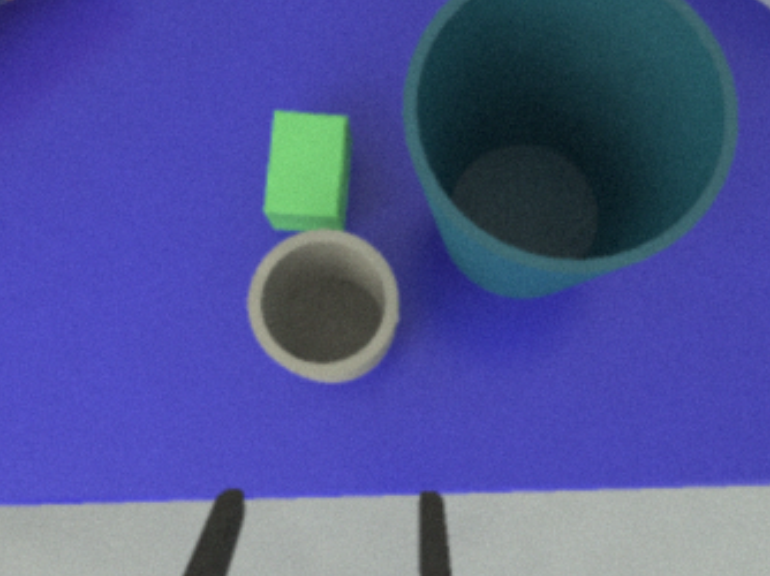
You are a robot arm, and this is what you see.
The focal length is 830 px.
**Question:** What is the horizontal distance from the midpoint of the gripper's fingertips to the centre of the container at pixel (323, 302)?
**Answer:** 5.1 centimeters

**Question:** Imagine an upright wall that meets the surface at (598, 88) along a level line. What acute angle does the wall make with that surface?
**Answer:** 8°

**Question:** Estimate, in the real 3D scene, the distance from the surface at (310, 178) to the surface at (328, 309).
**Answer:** 4.2 centimeters

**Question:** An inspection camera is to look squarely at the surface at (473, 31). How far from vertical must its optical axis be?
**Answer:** 82°

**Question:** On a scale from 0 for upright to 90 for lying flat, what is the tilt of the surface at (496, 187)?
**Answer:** 90°

